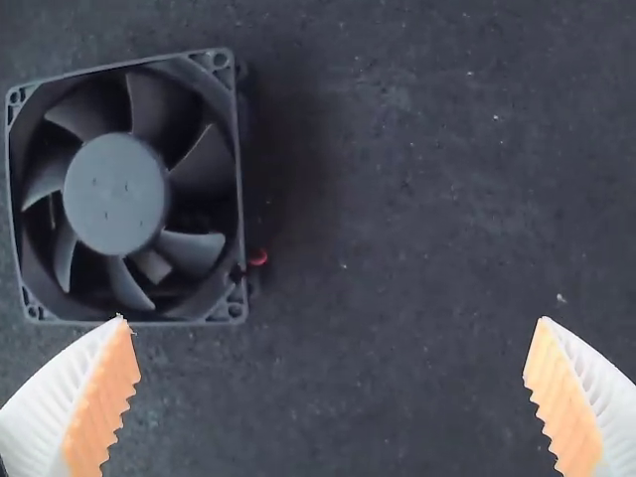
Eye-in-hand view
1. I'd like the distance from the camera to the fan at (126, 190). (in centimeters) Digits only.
17
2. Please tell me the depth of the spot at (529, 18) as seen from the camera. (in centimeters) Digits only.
19
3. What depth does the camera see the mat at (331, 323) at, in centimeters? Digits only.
21
